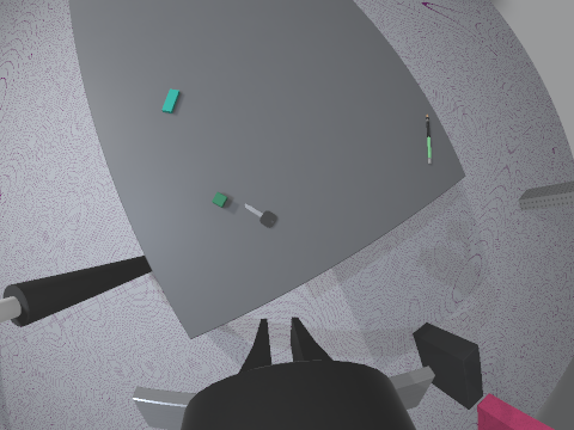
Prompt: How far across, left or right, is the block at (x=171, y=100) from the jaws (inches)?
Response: 6 inches to the left or so.

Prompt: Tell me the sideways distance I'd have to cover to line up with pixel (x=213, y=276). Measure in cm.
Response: For pixel (x=213, y=276): 7 centimeters to the left.

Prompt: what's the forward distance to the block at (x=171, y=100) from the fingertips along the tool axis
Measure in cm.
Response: 35 centimeters along the approach axis.

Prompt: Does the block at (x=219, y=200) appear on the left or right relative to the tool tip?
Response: Left, I think.

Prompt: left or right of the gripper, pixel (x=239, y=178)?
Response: Left, I think.

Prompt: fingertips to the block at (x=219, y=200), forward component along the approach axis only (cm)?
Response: Roughly 29 centimeters ahead of the tips.

